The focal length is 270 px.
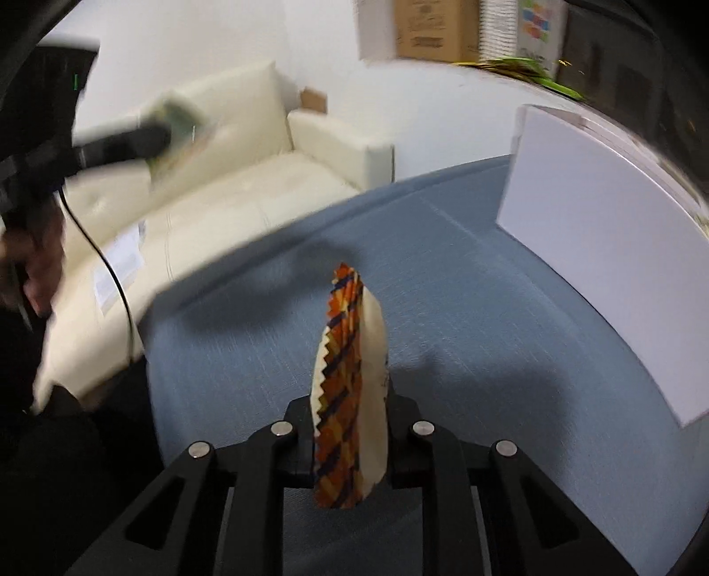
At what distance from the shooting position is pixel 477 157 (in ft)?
1.490

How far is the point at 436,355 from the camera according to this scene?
15.0 cm

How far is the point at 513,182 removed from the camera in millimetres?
177

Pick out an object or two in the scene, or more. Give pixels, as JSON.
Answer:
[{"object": "cream snack packet", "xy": [355, 377]}]

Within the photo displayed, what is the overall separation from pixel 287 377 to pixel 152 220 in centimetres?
102.8

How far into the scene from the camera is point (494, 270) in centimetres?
18.5

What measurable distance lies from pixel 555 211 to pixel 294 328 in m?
0.211

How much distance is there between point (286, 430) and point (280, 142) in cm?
122.0

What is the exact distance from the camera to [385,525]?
98 mm

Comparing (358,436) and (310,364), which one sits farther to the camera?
(310,364)

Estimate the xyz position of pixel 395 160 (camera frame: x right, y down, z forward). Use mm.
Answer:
(134, -420, 696)

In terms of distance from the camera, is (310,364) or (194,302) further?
(194,302)

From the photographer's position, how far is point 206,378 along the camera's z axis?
0.498ft

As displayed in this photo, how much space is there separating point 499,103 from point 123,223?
1293 millimetres

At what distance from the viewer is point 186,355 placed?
16.3 cm

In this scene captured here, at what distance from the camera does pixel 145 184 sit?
2.566 ft

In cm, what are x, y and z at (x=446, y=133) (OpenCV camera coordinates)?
(21.6, -38.2, 48.5)

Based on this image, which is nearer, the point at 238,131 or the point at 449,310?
the point at 449,310
